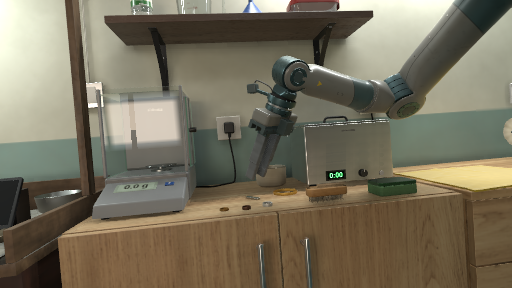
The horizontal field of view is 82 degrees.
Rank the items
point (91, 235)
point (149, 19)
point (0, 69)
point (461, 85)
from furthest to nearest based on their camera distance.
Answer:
point (461, 85), point (0, 69), point (149, 19), point (91, 235)

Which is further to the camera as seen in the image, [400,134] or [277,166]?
[400,134]

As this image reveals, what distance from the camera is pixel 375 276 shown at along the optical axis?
0.641m

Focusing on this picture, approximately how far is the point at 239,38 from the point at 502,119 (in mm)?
1123

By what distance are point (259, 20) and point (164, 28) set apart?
28.8cm

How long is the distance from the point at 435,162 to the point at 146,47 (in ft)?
3.885

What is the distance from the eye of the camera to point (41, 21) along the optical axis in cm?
97.7

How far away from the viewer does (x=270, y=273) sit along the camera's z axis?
2.003 ft

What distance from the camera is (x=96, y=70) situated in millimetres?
1001

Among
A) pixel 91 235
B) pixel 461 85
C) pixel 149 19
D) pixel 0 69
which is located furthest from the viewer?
pixel 461 85

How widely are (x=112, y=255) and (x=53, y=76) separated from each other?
729 mm

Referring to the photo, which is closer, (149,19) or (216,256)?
(216,256)

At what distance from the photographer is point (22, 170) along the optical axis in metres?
0.976

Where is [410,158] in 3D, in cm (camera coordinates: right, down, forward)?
(61.1, 5.7, 115.7)

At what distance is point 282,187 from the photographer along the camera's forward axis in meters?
0.901

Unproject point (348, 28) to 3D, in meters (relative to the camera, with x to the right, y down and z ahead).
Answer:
(0.317, -0.396, 1.002)

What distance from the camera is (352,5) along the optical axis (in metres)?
1.116

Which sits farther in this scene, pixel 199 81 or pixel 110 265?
pixel 199 81

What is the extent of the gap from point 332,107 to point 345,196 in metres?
0.484

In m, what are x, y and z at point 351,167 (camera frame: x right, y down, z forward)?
(0.283, 0.070, 0.866)

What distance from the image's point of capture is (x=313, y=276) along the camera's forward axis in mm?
623

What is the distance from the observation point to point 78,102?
2.562 ft

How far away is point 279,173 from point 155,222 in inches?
16.54
